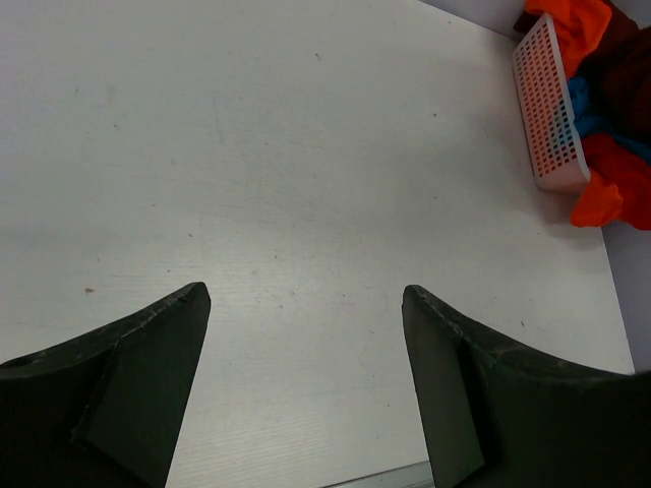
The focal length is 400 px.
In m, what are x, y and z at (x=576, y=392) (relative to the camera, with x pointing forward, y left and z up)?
(0.048, -0.032, -0.018)

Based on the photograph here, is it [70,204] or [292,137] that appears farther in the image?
[292,137]

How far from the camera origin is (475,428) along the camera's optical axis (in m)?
0.079

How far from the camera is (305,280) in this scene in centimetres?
46.0

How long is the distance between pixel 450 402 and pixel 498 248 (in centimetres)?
57.8

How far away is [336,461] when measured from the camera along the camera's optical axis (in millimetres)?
427

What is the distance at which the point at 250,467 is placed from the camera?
388 mm

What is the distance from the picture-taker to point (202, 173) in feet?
1.429

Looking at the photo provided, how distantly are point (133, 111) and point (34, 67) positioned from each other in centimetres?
9.4

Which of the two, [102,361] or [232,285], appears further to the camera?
[232,285]

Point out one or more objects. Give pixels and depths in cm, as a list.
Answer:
- white perforated basket (550, 113): 64.7 cm

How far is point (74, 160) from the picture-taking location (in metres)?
0.382

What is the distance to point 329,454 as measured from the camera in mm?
425

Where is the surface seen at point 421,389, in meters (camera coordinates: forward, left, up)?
(0.122, -0.032, -0.044)

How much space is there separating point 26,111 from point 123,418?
405mm

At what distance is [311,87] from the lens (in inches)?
20.74

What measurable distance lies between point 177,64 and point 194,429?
390 millimetres
